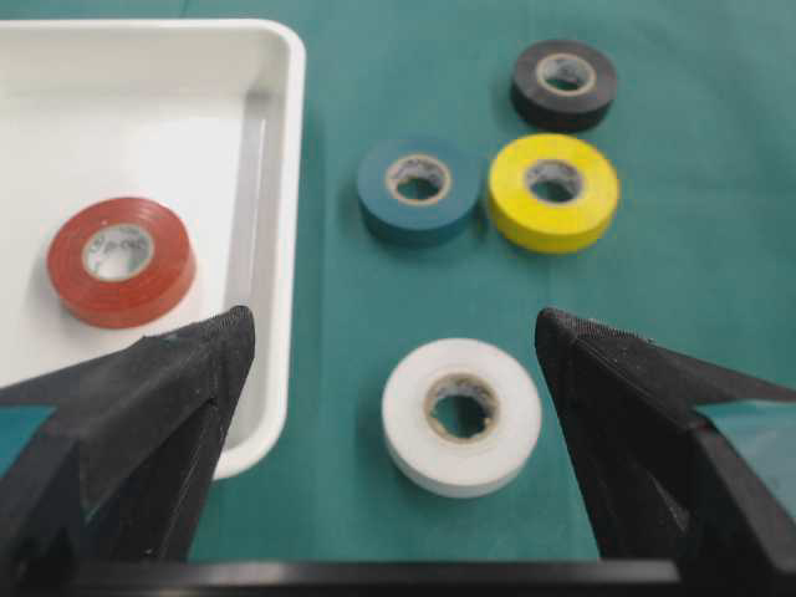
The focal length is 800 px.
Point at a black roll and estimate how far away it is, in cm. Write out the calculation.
Location: (565, 80)
Endpoints: (513, 85), (616, 85)
Size in pixels = 616 − 513 = 103 px
Real size ≈ 6.6 cm
Depth = focal length × real size ÷ size in pixels = 800 × 6.6 ÷ 103 = 51.3 cm
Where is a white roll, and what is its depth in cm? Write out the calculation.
Location: (454, 467)
Endpoints: (382, 417), (540, 417)
Size in pixels = 540 − 382 = 158 px
Real size ≈ 7.6 cm
Depth = focal length × real size ÷ size in pixels = 800 × 7.6 ÷ 158 = 38.5 cm
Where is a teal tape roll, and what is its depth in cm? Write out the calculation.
Location: (402, 218)
Endpoints: (358, 191), (478, 191)
Size in pixels = 478 − 358 = 120 px
Real size ≈ 6.9 cm
Depth = focal length × real size ÷ size in pixels = 800 × 6.9 ÷ 120 = 46.0 cm
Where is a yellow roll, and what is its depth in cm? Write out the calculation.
Location: (542, 224)
Endpoints: (490, 194), (618, 194)
Size in pixels = 618 − 490 = 128 px
Real size ≈ 7.4 cm
Depth = focal length × real size ÷ size in pixels = 800 × 7.4 ÷ 128 = 46.2 cm
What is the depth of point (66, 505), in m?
0.091
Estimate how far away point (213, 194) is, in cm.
48.2
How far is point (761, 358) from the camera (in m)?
0.428
